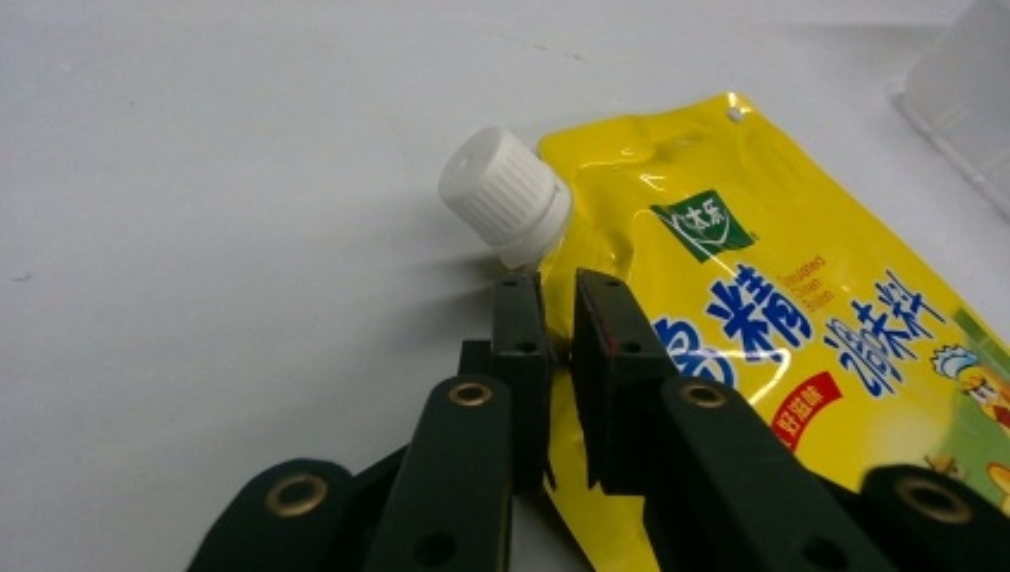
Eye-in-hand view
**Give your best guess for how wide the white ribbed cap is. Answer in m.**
Around 0.017m

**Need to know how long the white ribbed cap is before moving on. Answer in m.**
Around 0.026m

